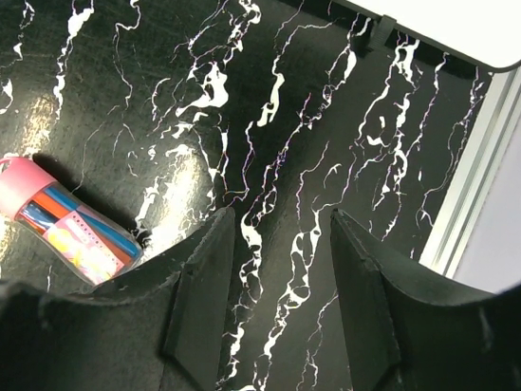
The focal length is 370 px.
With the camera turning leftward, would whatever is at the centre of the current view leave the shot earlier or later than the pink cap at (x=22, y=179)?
earlier
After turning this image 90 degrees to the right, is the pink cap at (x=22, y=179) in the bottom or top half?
top
